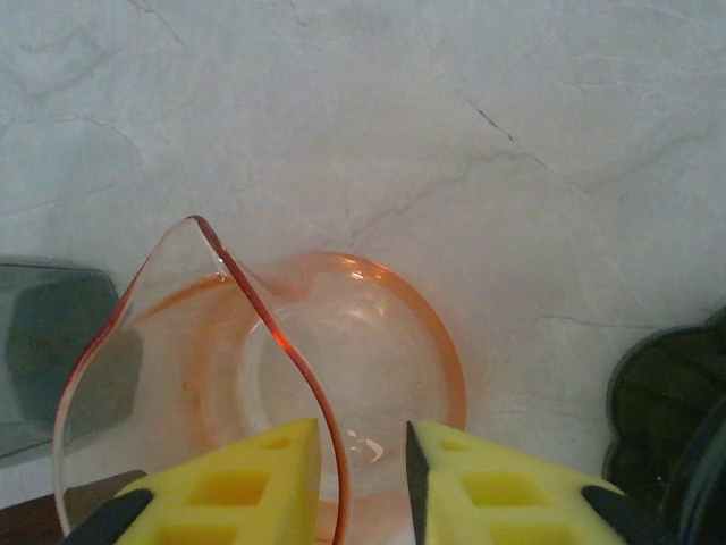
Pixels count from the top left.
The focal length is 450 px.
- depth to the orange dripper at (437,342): 16.3 cm.
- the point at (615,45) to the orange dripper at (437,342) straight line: 11.8 cm.
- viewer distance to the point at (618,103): 14.8 cm.
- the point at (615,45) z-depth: 14.9 cm.
